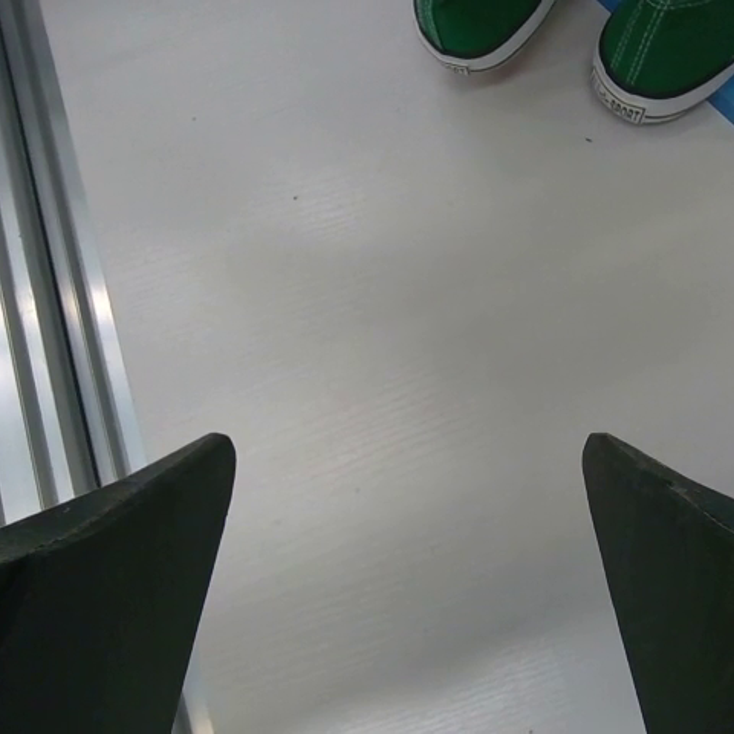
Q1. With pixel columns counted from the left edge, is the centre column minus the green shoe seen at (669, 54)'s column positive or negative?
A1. negative

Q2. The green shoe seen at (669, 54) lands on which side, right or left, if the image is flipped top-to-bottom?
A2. right

